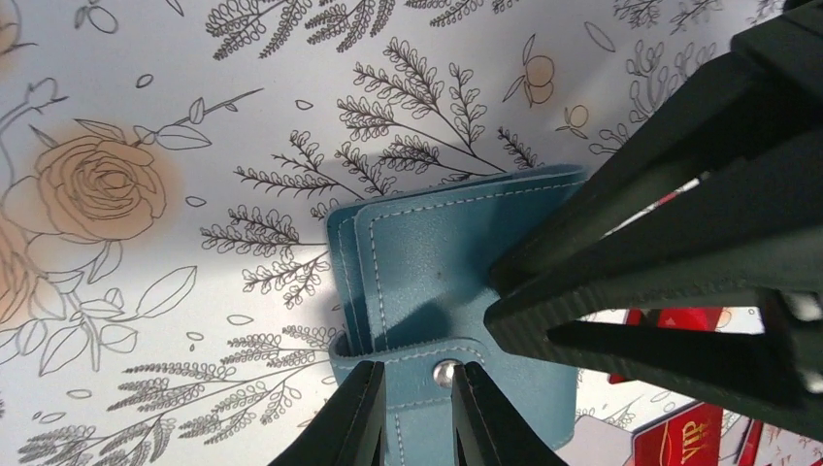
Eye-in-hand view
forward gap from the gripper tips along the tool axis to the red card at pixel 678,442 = 7.5 centimetres
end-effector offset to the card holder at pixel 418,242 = Left 0.1 centimetres; up 2.1 centimetres; forward 2.9 centimetres
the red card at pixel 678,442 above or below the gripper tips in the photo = Below
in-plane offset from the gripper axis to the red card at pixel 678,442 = Right 13.1 centimetres; down 11.3 centimetres
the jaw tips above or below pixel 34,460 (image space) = Above
